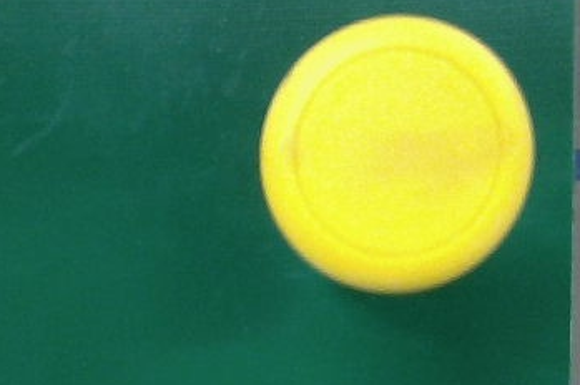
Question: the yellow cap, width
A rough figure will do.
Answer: ~5cm

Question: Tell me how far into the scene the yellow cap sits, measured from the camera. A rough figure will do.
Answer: ~14cm

